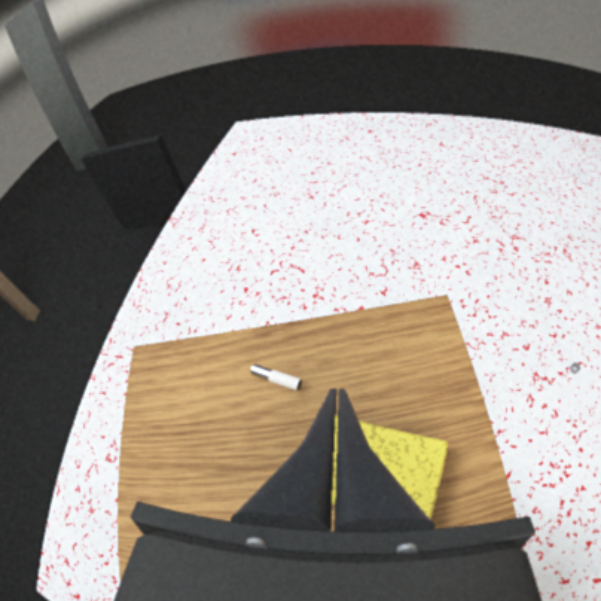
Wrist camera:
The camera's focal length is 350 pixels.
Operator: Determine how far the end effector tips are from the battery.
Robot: roughly 16.1cm
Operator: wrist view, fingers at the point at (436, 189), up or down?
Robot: Up from the camera's view.
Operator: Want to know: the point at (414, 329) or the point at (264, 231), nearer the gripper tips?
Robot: The point at (414, 329).
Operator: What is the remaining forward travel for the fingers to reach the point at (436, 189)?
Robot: Around 33.7cm to go.
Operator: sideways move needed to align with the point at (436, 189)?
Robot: It's 11.7cm to the right.
